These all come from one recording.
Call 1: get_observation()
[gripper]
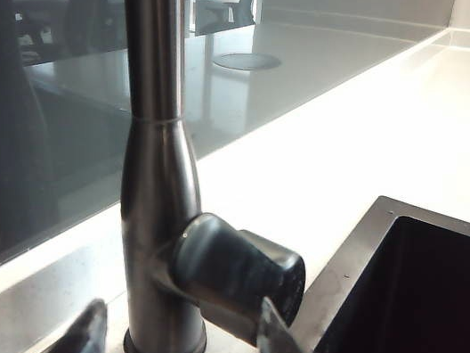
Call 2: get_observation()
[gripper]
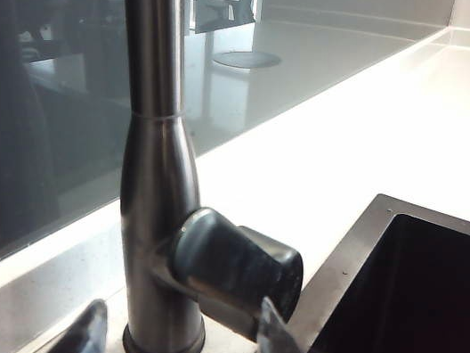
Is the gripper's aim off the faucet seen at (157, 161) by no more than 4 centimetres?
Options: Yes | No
Yes
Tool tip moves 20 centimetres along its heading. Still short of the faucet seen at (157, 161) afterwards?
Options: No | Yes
No
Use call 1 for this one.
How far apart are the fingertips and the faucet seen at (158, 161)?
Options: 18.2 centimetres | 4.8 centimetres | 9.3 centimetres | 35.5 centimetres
9.3 centimetres
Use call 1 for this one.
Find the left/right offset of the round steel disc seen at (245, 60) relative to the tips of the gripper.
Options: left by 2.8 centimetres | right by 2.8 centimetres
right by 2.8 centimetres
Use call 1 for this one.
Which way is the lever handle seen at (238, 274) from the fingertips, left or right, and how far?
right by 1.5 centimetres
